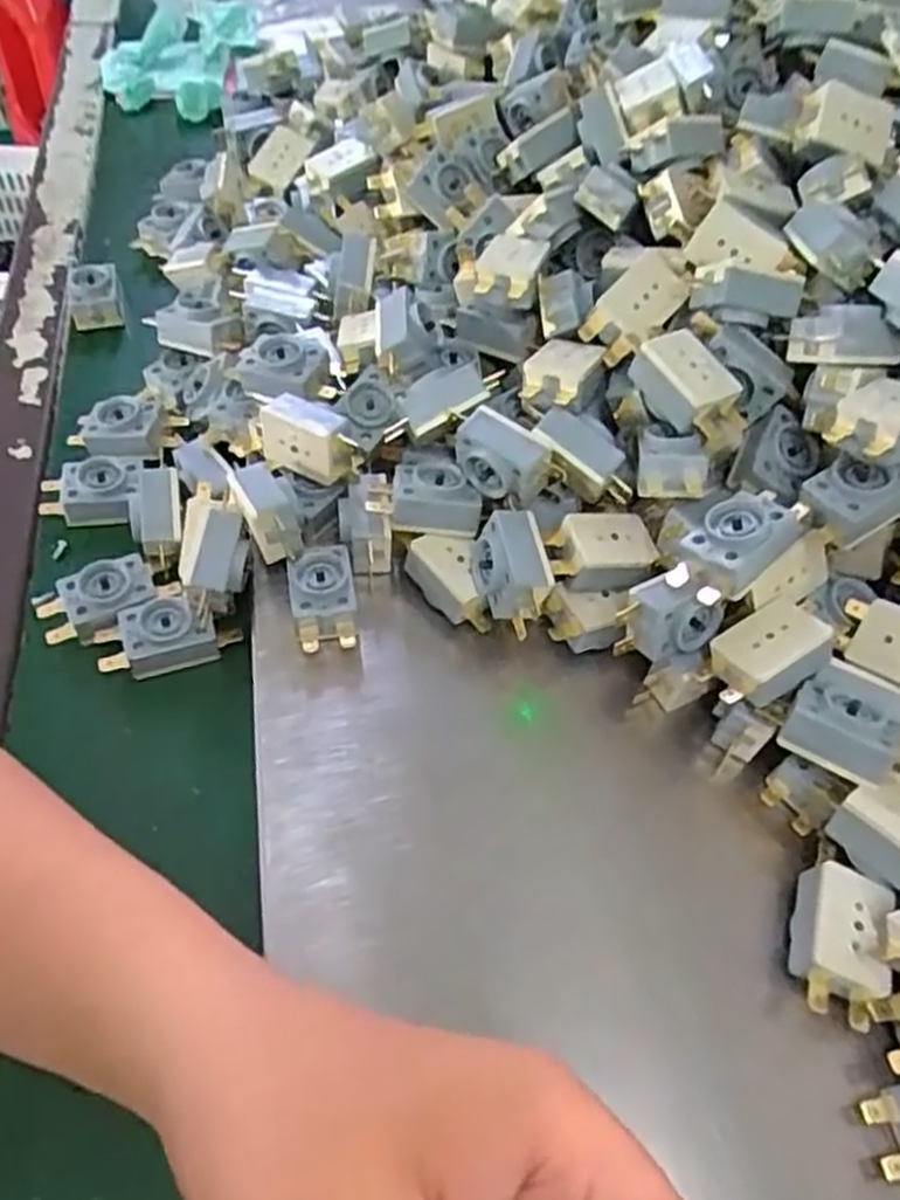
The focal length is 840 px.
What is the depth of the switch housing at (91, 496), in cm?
39.7
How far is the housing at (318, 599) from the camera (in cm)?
34.4
